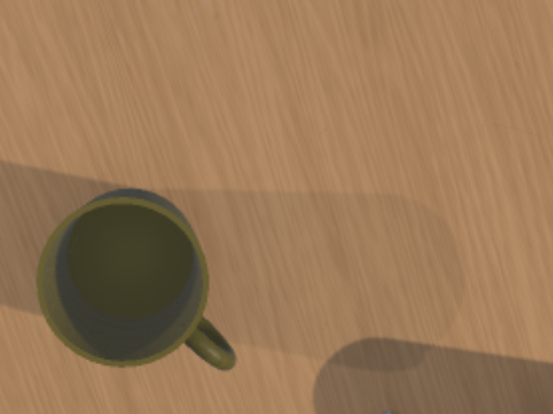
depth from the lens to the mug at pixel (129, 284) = 0.471 meters
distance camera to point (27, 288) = 0.466 meters
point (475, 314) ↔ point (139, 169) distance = 0.226 meters
